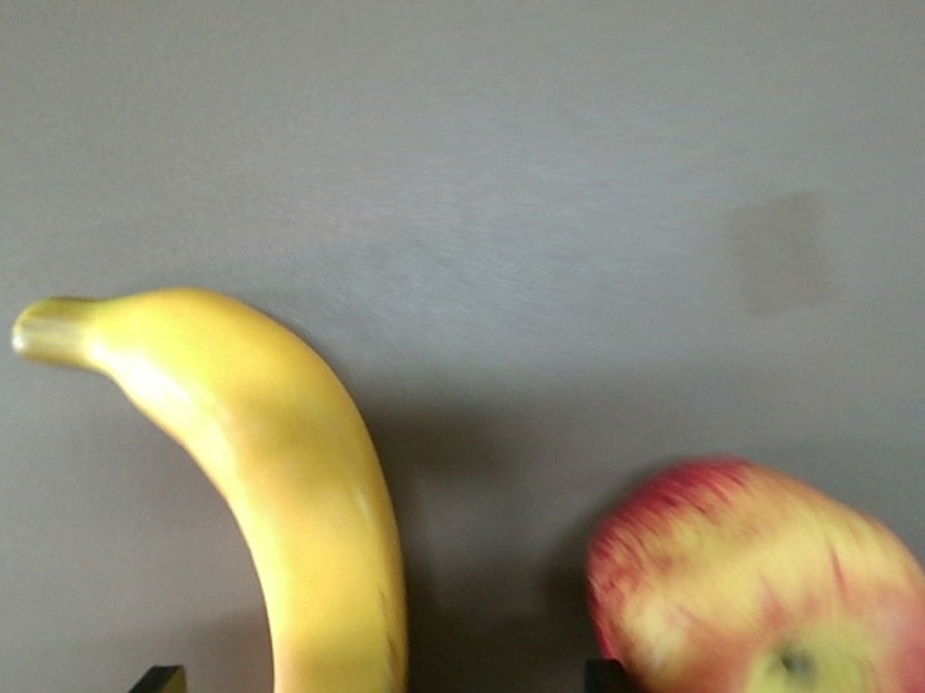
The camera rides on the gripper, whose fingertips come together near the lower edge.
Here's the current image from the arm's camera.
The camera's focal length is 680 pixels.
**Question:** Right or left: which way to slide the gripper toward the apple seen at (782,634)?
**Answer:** For the apple seen at (782,634), it's right.

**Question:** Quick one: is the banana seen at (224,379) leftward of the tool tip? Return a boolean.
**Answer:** true

